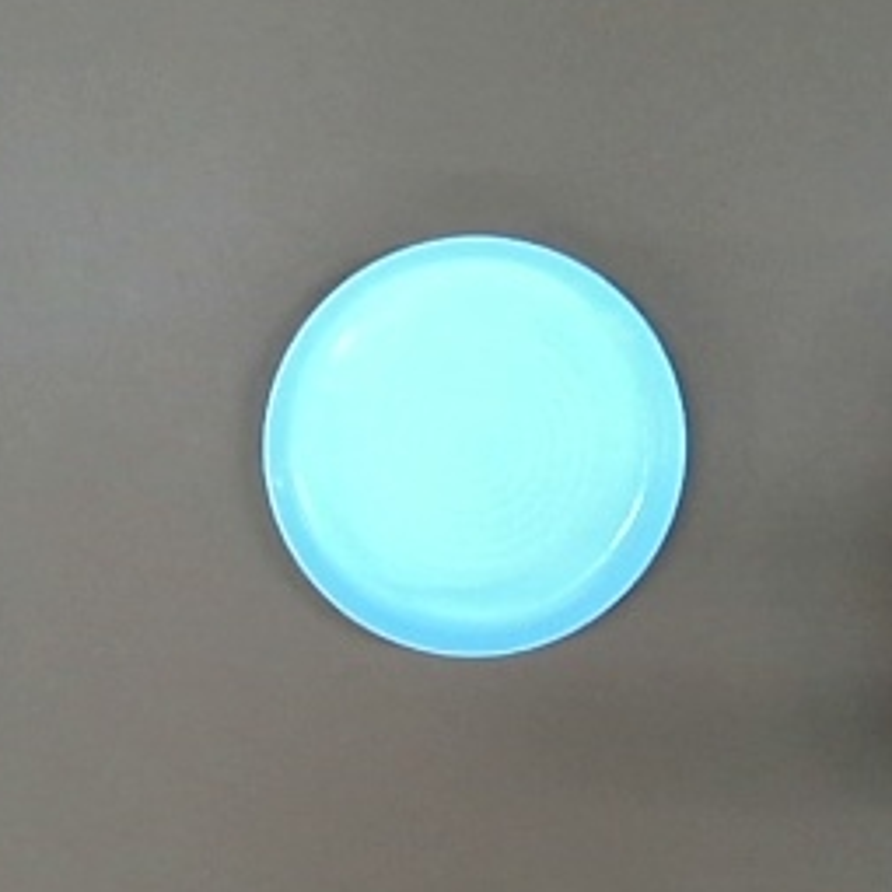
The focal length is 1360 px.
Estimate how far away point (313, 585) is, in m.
0.625
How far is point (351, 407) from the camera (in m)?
0.606
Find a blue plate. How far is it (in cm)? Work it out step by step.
Location: (473, 439)
Endpoints: (326, 595), (623, 298)
Span in pixels = sqrt((623 - 326)**2 + (595 - 298)**2) = 420 px
Actual span ~ 18.5 cm
Depth = focal length * actual span / span in pixels = 1360 * 18.5 / 420 = 59.9 cm
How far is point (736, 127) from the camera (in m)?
0.592
